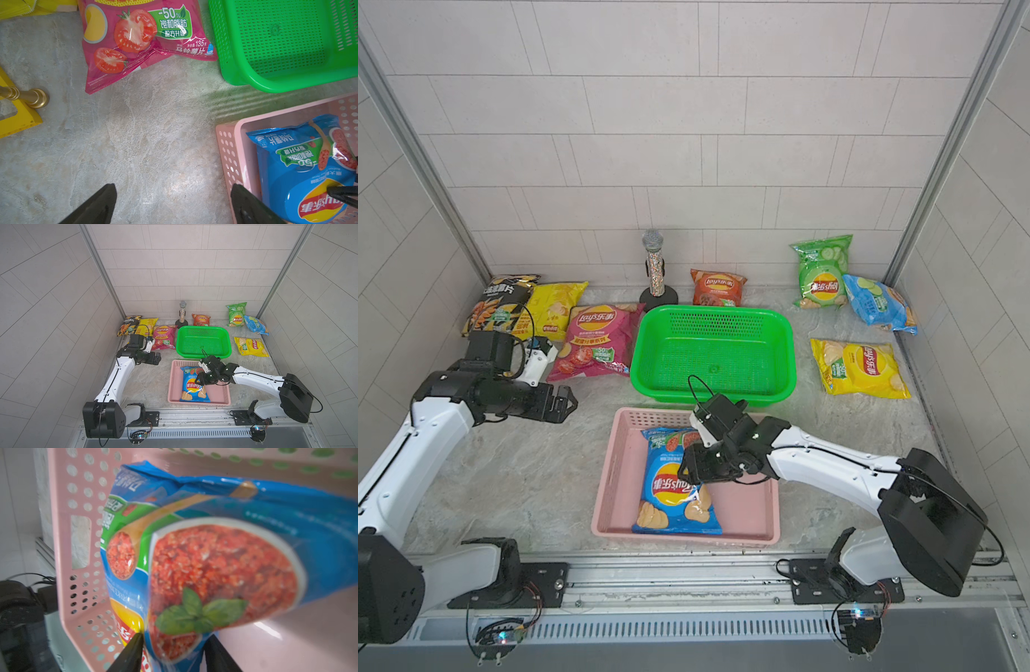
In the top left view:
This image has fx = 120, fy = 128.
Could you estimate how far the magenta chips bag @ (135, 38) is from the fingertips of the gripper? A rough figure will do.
16 cm

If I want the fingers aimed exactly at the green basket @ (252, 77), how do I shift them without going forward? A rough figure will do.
right by 10 cm and up by 6 cm

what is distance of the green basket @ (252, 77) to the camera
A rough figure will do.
16 cm

